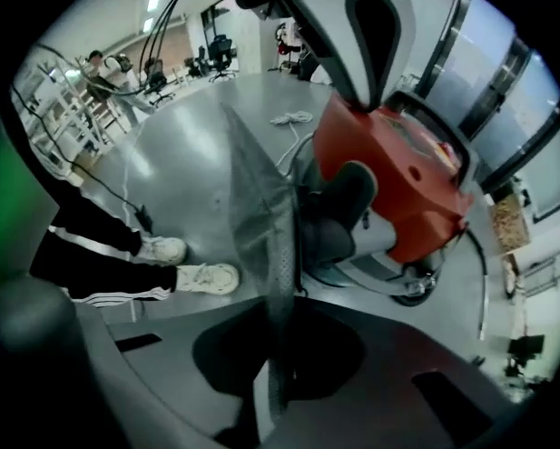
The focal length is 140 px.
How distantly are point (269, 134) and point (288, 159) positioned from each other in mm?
274

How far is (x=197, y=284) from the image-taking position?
392 millimetres

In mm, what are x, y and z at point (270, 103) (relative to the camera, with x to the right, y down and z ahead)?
(-90, -1083, 1004)

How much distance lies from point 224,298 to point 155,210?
1.961 ft

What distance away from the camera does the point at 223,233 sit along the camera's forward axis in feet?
1.795

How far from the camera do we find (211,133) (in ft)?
2.731

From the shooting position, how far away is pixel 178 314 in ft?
1.380

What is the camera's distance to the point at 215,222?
1.854 feet

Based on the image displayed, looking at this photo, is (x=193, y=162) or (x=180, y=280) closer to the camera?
(x=180, y=280)

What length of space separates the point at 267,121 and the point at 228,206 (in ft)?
2.407

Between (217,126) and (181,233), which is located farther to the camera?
(217,126)

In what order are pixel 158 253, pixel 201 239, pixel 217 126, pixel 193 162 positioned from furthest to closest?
pixel 217 126, pixel 193 162, pixel 201 239, pixel 158 253

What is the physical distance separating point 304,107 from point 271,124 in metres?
0.418

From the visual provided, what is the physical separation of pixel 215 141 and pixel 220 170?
0.982ft

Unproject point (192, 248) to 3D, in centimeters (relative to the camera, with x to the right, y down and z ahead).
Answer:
(-36.9, 10.0, 52.1)

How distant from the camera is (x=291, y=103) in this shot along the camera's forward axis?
1.003 m

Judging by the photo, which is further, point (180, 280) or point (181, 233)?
point (181, 233)

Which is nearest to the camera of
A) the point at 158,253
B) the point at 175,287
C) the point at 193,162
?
the point at 175,287

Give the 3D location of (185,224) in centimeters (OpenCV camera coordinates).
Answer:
(-43.5, -0.5, 56.3)

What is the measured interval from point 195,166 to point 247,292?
73.2 centimetres

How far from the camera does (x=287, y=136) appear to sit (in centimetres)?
78.7

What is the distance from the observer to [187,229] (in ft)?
1.814

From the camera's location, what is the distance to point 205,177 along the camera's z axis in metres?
0.664
